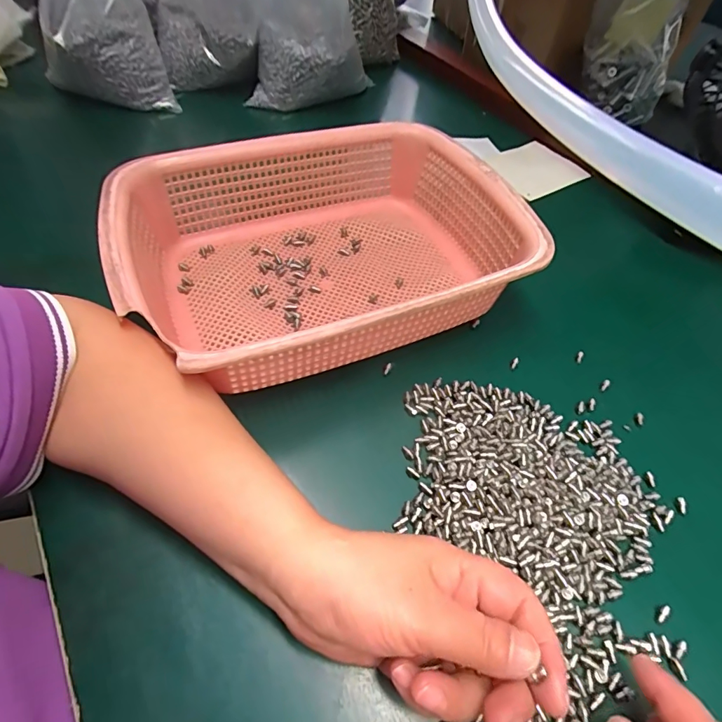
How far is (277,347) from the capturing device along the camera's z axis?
24.6 cm

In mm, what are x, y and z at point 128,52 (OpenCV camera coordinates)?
(-294, -391, 561)

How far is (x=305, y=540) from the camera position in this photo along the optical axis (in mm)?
206

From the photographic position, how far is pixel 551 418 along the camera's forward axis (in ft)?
1.039

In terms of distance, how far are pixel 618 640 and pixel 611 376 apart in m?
0.185

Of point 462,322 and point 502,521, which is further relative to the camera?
point 462,322

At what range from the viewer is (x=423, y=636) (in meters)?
0.180

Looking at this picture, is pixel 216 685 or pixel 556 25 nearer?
pixel 216 685

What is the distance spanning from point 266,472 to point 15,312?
0.154 meters

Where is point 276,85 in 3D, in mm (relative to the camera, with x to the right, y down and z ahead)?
(-109, -355, 571)

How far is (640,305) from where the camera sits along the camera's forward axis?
16.75 inches

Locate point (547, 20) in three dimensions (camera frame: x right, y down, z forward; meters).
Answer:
(0.227, -0.414, 0.539)

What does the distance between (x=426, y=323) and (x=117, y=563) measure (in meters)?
0.239

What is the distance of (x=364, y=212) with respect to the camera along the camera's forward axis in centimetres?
44.4

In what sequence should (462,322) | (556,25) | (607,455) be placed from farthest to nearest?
(556,25)
(462,322)
(607,455)

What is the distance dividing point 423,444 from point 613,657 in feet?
0.490

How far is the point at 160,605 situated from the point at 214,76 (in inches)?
25.24

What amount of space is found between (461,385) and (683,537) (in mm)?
164

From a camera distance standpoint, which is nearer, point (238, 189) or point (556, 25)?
point (238, 189)

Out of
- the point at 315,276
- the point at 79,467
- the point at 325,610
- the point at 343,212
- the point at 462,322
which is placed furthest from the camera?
the point at 343,212

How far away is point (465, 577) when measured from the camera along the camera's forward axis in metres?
0.203

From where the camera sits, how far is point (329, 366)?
0.312 meters

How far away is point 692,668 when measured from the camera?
0.231m
